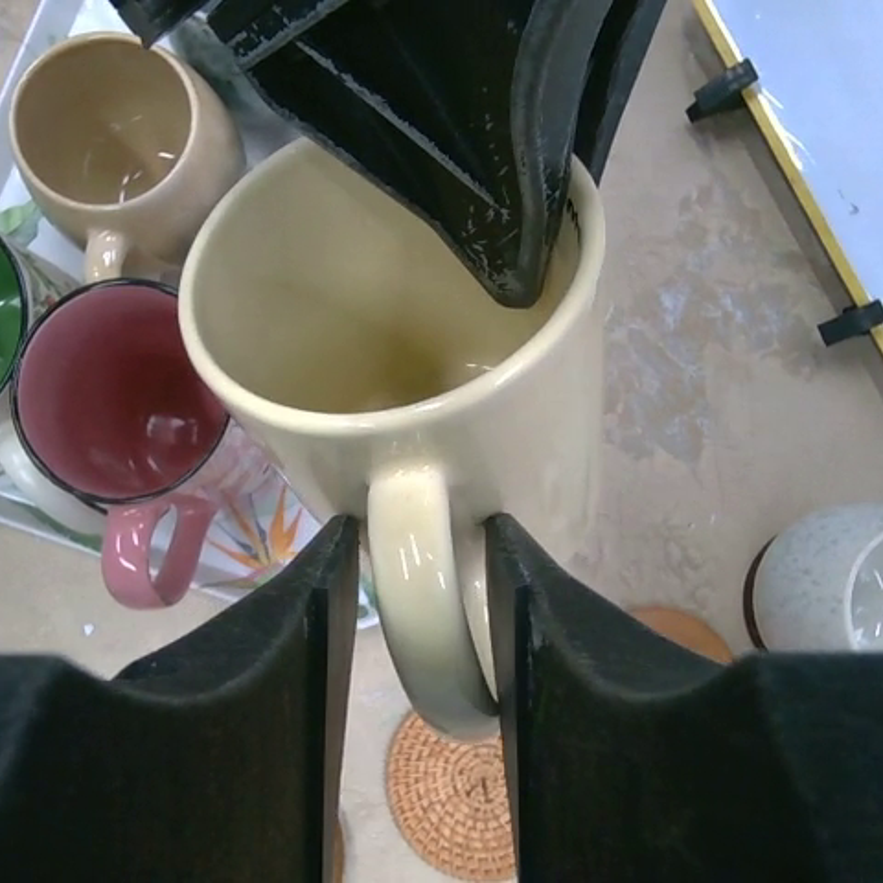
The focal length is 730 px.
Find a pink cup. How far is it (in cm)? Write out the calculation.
Pixel: (118, 422)
Edge pixels: (62, 303), (200, 552)
Size in pixels = sqrt((200 - 62)^2 + (552 - 303)^2) = 285 px
Real size ≈ 12.2 cm
Depth = focal length * real size / size in pixels = 730 * 12.2 / 285 = 31.2 cm
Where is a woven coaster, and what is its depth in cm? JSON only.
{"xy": [446, 786], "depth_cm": 36.9}
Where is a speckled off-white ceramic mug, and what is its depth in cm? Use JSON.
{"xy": [422, 409], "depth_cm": 11.4}
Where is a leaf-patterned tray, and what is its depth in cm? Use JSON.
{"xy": [262, 528], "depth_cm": 38.5}
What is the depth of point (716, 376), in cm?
40.2
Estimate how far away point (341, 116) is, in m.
0.140
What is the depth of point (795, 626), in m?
0.321
